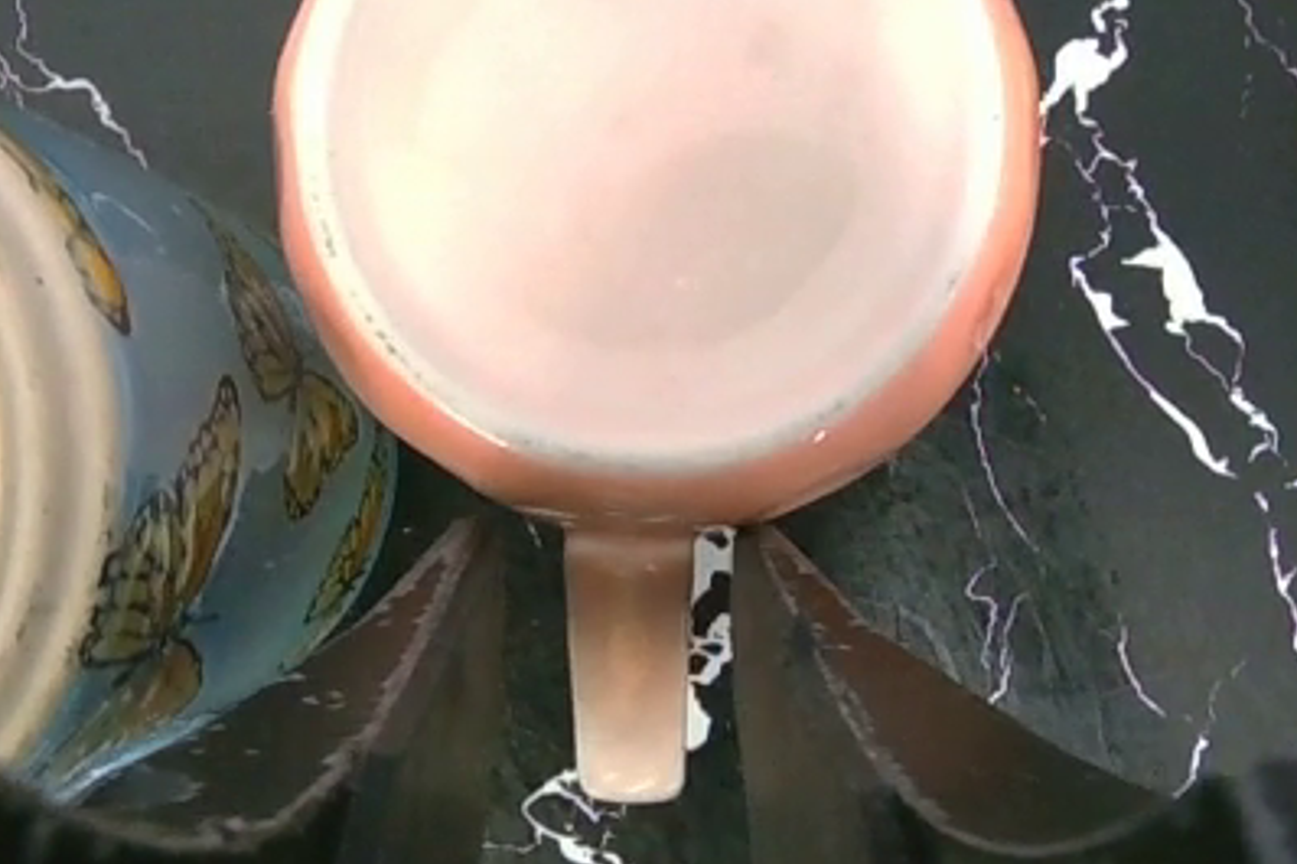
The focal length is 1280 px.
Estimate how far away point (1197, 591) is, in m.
0.210
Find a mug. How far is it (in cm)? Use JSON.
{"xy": [663, 128], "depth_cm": 12.7}
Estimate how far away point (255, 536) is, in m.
0.144
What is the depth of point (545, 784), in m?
0.214
